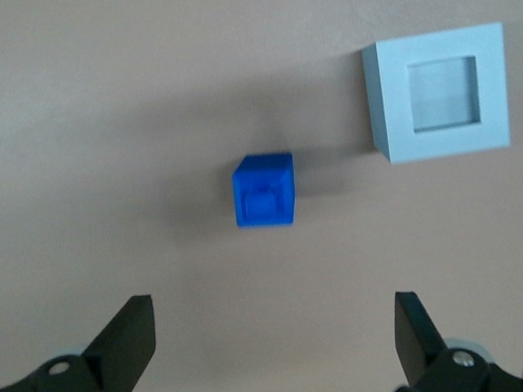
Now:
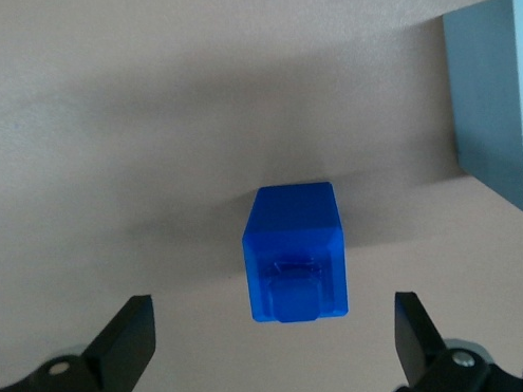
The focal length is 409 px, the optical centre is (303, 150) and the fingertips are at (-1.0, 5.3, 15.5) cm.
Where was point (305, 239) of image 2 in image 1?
[268, 175]
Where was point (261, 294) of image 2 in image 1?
[241, 207]
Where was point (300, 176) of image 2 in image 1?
[272, 149]
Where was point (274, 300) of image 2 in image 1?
[248, 208]
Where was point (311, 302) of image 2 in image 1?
[268, 208]
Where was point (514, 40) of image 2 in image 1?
[378, 68]
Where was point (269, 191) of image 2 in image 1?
[251, 156]
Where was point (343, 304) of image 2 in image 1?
[290, 214]
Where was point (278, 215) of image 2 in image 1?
[253, 164]
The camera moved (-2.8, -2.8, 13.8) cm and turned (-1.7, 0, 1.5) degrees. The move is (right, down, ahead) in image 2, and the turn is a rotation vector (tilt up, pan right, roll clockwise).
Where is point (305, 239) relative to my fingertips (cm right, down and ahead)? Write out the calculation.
Match in image 1: (268, 175)
Lens distortion: small
Without the rotation = (268, 175) rotated by (1.7, 0, -1.5) degrees = (269, 164)
Disparity in y = 164 - 239 = -75 px
Pixels from centre = 164 - 150 = 14 px
Depth = (focal length * move down - pixels from centre * move ahead) / disparity = (409 * (-2.8) - 14 * 13.8) / (-75) = (-1145.2 - 193.2) / (-75) = -1338.4 / (-75) = 17.8 cm
Right of the camera = (x - centre x) * depth / focal length = (305 - 303) * 17.8 / 409 = 0.1 cm
Down from the camera = (y - centre y) * depth / focal length = (239 - 150) * 17.8 / 409 = 3.9 cm
Offset = (right, down, depth) - fingertips = (0.1, 3.9, 17.8) - (-1.0, 5.3, 15.5) = (1.1, -1.4, 2.3) cm
If I closed now, would that point be between the fingertips? no
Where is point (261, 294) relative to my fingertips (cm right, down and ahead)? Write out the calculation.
Match in image 1: (241, 207)
Lens distortion: small
Without the rotation = (241, 207) rotated by (1.7, 0, -1.5) degrees = (243, 196)
Disparity in y = 196 - 294 = -98 px
Pixels from centre = 196 - 150 = 46 px
Depth = (focal length * move down - pixels from centre * move ahead) / disparity = (409 * (-2.8) - 46 * 13.8) / (-98) = (-1145.2 - 634.8) / (-98) = -1780 / (-98) = 18.2 cm
Right of the camera = (x - centre x) * depth / focal length = (261 - 303) * 18.2 / 409 = -1.9 cm
Down from the camera = (y - centre y) * depth / focal length = (294 - 150) * 18.2 / 409 = 6.4 cm
Offset = (right, down, depth) - fingertips = (-1.9, 6.4, 18.2) - (-1.0, 5.3, 15.5) = (-0.9, 1.1, 2.7) cm
If I closed now, would that point be between the fingertips? no
